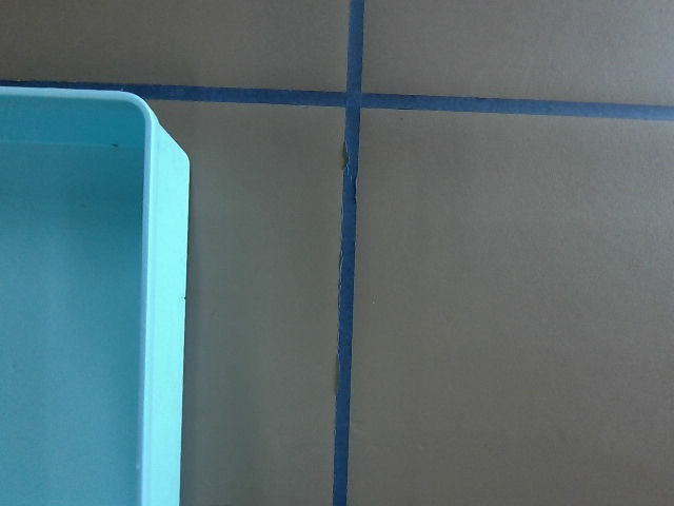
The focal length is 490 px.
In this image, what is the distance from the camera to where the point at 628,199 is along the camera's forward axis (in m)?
0.35

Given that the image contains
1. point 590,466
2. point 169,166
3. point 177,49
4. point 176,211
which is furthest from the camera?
point 590,466

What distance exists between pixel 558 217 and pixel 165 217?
266 mm

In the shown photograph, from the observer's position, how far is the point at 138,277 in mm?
337

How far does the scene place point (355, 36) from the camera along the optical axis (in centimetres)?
33.9

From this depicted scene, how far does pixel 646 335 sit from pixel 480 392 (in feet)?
0.42

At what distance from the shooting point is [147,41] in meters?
0.33

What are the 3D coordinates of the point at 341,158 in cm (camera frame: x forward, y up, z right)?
(34.2, 6.5, 0.2)

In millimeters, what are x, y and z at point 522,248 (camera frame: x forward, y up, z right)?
(349, 2, 132)

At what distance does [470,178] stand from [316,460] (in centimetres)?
22.9

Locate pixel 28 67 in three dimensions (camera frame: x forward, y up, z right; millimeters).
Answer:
(332, 125, -212)

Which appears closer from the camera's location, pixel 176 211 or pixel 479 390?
pixel 176 211

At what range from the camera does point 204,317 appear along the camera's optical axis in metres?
0.34

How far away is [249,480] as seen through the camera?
34.8 centimetres

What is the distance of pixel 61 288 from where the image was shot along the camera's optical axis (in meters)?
0.34

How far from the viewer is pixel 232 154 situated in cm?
33.9

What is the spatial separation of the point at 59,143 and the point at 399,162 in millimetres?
234

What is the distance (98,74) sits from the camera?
334 mm

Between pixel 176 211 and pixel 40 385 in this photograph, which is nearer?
pixel 176 211

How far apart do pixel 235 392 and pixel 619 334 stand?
281 millimetres

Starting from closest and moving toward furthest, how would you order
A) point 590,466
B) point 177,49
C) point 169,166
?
point 169,166 < point 177,49 < point 590,466

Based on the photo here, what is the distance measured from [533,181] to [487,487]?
0.22 m

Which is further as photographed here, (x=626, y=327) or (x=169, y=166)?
(x=626, y=327)
